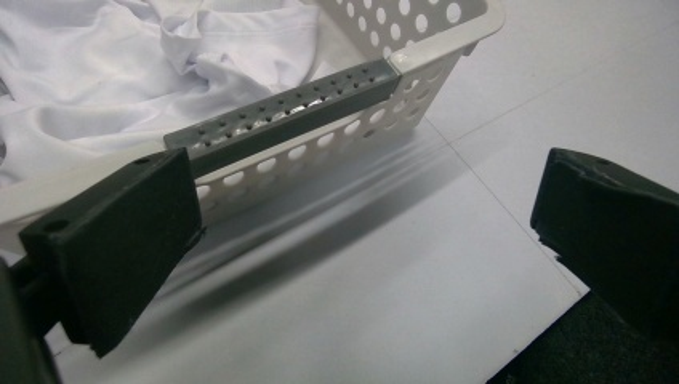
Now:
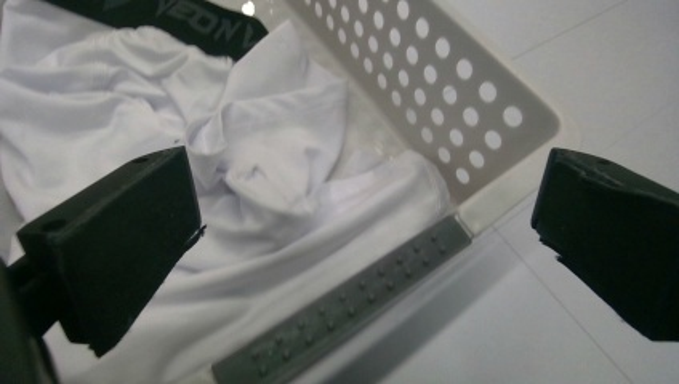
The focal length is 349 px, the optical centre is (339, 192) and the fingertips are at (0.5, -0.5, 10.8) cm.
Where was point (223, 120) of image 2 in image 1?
[198, 21]
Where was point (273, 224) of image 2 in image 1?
[234, 88]
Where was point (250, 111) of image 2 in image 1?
[226, 22]
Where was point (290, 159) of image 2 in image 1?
[262, 67]
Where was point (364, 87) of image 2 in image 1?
[335, 20]
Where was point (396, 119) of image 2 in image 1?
[361, 45]
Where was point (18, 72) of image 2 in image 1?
out of view
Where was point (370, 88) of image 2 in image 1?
[341, 21]
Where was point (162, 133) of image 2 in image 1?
[142, 32]
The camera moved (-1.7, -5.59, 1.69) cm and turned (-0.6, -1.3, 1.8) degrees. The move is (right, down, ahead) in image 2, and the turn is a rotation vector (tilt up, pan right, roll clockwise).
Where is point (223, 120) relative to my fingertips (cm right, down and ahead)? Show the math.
Same point in image 1: (198, 21)
Lens distortion: small
With the camera's turn undone = (198, 21) rotated by (0.6, 1.3, -1.8) degrees = (201, 22)
Disparity in y = 22 − 120 = -98 px
Pixels from centre = 22 − 192 = -170 px
Depth = (focal length × move down − pixels from centre × move ahead) / disparity = (349 × (-5.59) − (-170) × 1.69) / (-98) = (-1950.91 − (-287.3)) / (-98) = -1663.61 / (-98) = 17.0 cm
Right of the camera = (x − centre x) × depth / focal length = (223 − 339) × 17.0 / 349 = -5.7 cm
Down from the camera = (y − centre y) × depth / focal length = (120 − 192) × 17.0 / 349 = -3.5 cm
Offset = (right, down, depth) − fingertips = (-5.7, -3.5, 17.0) − (0.5, -0.5, 10.8) = (-6.2, -3.0, 6.2) cm
Between the fingers? no
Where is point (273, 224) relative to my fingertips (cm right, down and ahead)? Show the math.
Same point in image 1: (234, 88)
Lens distortion: small
With the camera's turn undone = (234, 88) rotated by (0.6, 1.3, -1.8) degrees = (239, 88)
Disparity in y = 88 − 224 = -136 px
Pixels from centre = 88 − 192 = -104 px
Depth = (focal length × move down − pixels from centre × move ahead) / disparity = (349 × (-5.59) − (-104) × 1.69) / (-136) = (-1950.91 − (-175.76)) / (-136) = -1775.15 / (-136) = 13.1 cm
Right of the camera = (x − centre x) × depth / focal length = (273 − 339) × 13.1 / 349 = -2.5 cm
Down from the camera = (y − centre y) × depth / focal length = (224 − 192) × 13.1 / 349 = 1.2 cm
Offset = (right, down, depth) − fingertips = (-2.5, 1.2, 13.1) − (0.5, -0.5, 10.8) = (-3.0, 1.7, 2.3) cm
Between the fingers? no
